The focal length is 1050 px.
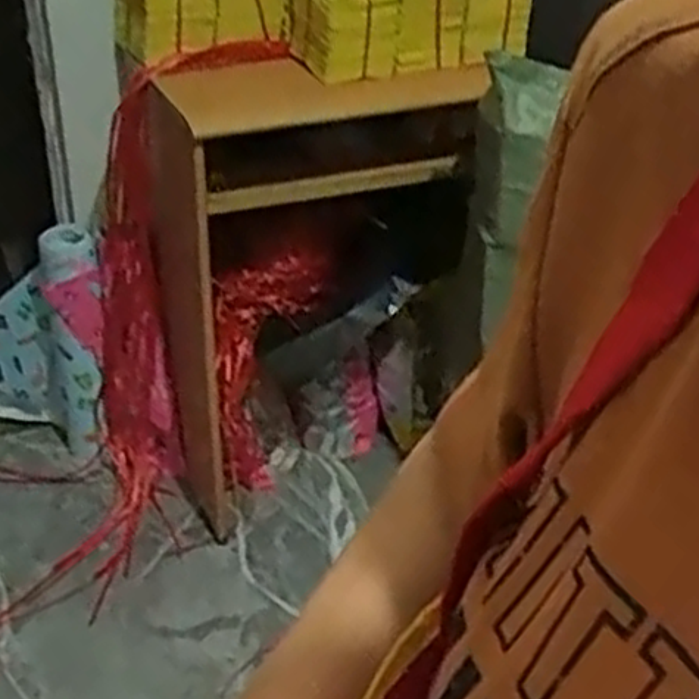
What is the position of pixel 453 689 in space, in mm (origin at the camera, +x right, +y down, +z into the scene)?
(22, 71, 222)

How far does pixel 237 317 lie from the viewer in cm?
192.5

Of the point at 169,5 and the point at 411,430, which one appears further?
the point at 411,430

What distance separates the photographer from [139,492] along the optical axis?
2.132 m

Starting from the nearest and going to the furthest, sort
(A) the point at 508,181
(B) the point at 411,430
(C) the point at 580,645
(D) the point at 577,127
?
1. (C) the point at 580,645
2. (D) the point at 577,127
3. (A) the point at 508,181
4. (B) the point at 411,430

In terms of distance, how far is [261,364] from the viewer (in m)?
2.007

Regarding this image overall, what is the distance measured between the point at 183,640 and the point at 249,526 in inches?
11.44

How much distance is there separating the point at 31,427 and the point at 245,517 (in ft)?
2.075

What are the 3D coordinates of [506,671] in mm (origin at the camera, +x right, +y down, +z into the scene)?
(31, 62, 206)

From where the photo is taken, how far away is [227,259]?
1.817 meters

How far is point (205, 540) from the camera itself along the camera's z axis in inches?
80.81

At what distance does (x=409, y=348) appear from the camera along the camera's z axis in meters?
2.237

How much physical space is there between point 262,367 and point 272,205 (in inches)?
13.92

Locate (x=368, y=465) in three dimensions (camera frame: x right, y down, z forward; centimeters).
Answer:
(4.2, 25.3, 230.1)

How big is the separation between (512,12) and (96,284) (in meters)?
0.944

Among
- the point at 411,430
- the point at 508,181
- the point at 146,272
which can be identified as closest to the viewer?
the point at 508,181

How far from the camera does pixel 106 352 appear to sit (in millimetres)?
2117

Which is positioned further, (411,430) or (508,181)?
(411,430)

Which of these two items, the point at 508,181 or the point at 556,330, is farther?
the point at 508,181

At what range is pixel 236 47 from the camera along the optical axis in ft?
6.026

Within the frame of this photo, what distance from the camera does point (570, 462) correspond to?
21.8 cm

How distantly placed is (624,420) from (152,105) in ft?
5.654

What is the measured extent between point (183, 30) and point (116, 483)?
91.9 cm
